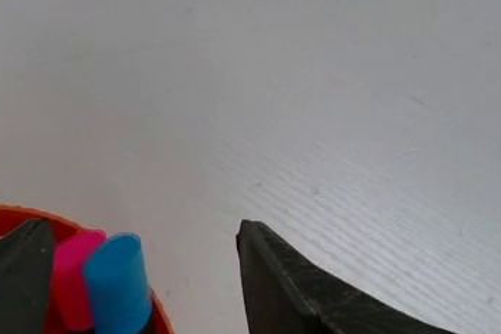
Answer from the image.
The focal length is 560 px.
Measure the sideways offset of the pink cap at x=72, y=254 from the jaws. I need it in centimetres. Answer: left 2.7 centimetres
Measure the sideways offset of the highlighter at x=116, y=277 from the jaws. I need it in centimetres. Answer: left 1.1 centimetres
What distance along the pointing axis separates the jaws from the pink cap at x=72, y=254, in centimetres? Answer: approximately 1.7 centimetres
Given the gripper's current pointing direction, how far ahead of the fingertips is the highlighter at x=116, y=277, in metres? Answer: approximately 0.010 metres
